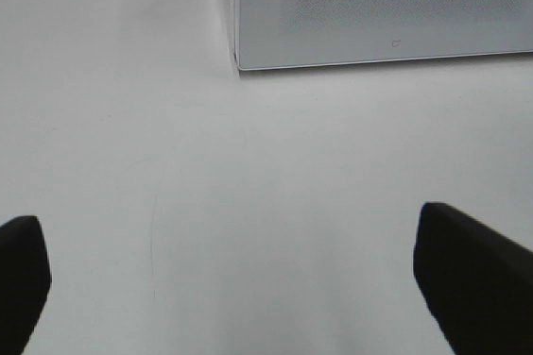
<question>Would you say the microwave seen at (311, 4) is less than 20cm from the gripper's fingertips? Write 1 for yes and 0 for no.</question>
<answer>0</answer>
